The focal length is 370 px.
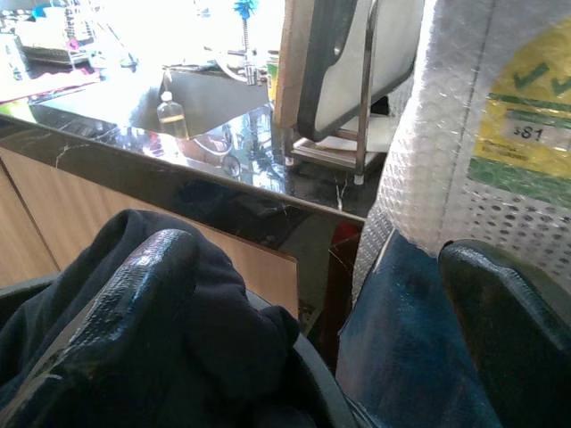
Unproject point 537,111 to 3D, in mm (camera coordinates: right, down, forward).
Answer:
(109, -45, 157)

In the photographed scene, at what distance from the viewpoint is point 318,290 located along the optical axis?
52.4cm

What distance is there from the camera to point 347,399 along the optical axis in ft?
0.560

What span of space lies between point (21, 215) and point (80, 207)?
0.457 meters

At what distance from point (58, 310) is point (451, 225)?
204mm

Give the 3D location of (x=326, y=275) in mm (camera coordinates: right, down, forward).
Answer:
(53, 83, 498)

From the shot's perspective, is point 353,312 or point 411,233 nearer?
point 411,233

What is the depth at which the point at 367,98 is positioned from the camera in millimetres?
416

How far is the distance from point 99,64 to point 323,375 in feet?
4.716

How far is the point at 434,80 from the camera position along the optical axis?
18.4cm

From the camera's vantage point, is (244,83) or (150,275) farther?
(244,83)

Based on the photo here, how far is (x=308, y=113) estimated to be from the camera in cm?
38.3

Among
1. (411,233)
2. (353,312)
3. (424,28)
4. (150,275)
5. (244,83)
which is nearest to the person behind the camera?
(150,275)

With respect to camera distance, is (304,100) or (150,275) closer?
(150,275)

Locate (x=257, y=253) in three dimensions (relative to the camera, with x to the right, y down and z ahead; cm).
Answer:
(-4.2, 5.5, 51.0)

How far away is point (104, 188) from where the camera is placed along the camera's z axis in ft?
2.588

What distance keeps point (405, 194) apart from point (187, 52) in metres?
1.210

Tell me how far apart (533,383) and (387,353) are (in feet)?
0.974

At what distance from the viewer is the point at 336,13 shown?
0.331 m

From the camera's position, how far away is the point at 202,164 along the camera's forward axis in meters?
0.571

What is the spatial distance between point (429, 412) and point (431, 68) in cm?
27.3

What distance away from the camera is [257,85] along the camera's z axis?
3.212ft

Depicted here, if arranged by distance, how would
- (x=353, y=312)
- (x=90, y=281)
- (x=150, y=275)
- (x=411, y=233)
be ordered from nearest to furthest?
(x=150, y=275) < (x=90, y=281) < (x=411, y=233) < (x=353, y=312)
